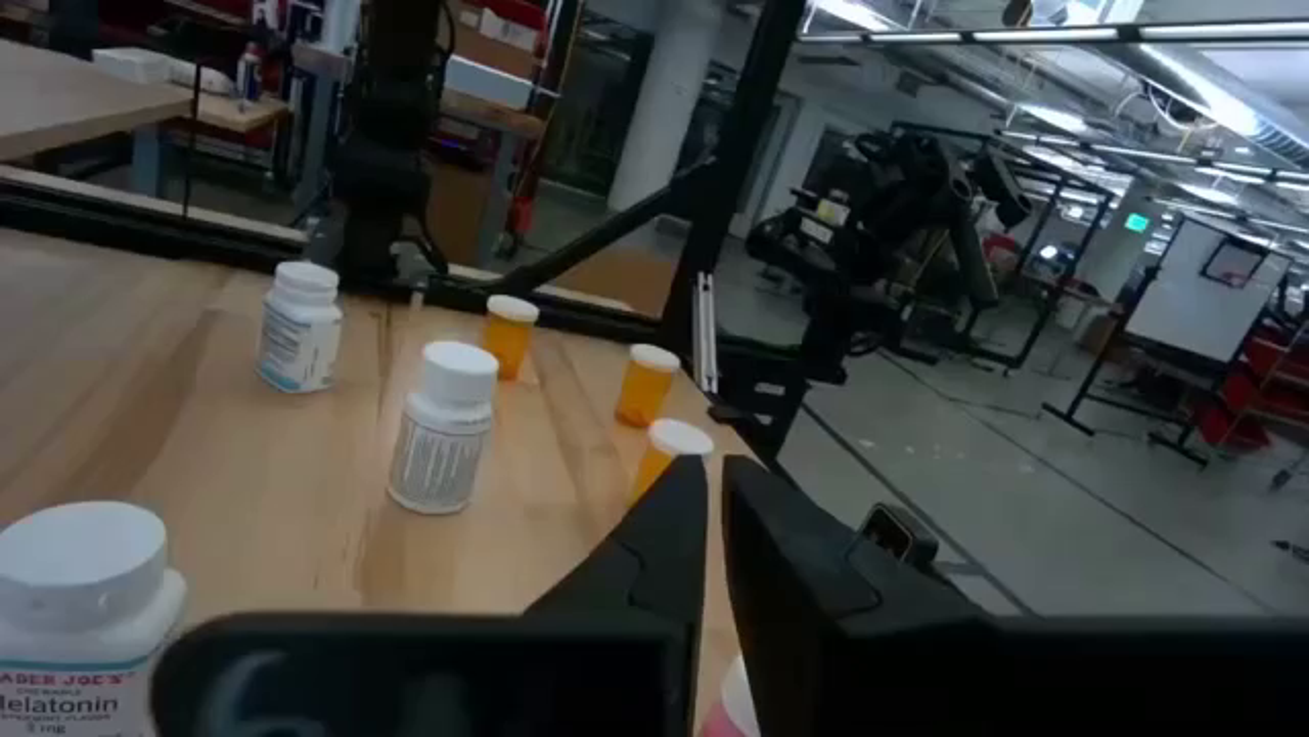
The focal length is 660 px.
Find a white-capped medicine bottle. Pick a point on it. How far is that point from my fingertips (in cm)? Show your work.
Where the fingertips would meet: pixel (720, 491), depth ≈ 11.0 cm
White-capped medicine bottle: pixel (446, 408), depth ≈ 37.2 cm
Ahead = object depth - fingertip depth = 37.2 - 11.0 = 26.2 cm
Right of the fingertips ≈ -12.9 cm
Down from the fingertips ≈ 0.0 cm
Distance = √(ahead² + right² + down²) = √(26.2² + (-12.9)² + 0.0²) = 29.2 cm
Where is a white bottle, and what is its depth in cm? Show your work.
Pixel: (301, 314)
Edge pixels: (295, 392), (308, 262)
Size in pixels = √((308 - 295)² + (392 - 262)²) = 131 px
True size ≈ 9.2 cm
Depth = focal length × true size / size in pixels = 660 × 9.2 / 131 = 46.4 cm
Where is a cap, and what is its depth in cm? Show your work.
Pixel: (461, 369)
Edge pixels: (424, 372), (495, 372)
Size in pixels = 495 - 424 = 71 px
True size ≈ 3.9 cm
Depth = focal length × true size / size in pixels = 660 × 3.9 / 71 = 36.3 cm
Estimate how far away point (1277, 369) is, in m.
4.249
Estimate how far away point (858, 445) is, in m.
3.371
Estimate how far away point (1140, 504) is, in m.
3.966
